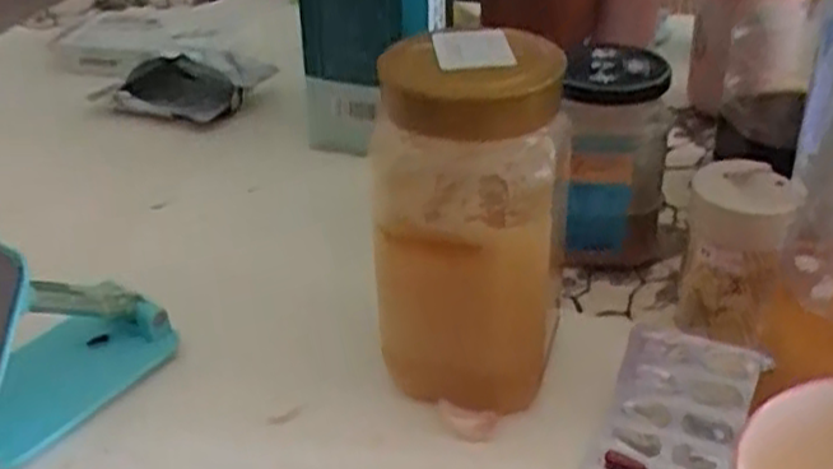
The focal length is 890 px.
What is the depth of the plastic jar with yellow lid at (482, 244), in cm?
39.2
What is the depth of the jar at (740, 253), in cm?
43.3
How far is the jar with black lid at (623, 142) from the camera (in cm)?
48.2
